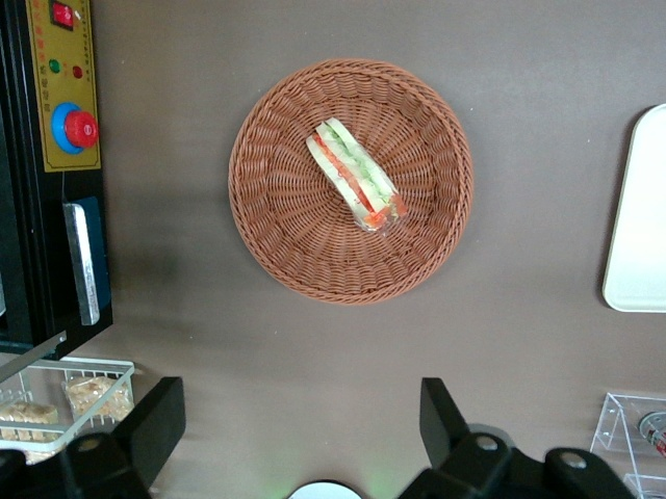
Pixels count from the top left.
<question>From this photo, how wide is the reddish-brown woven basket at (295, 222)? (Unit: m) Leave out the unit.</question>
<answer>0.29</answer>
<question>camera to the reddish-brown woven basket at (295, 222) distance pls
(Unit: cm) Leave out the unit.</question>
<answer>54</answer>
